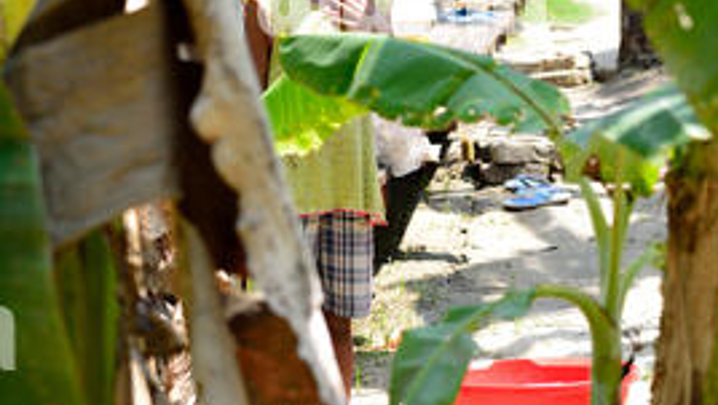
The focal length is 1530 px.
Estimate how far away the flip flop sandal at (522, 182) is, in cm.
760.9
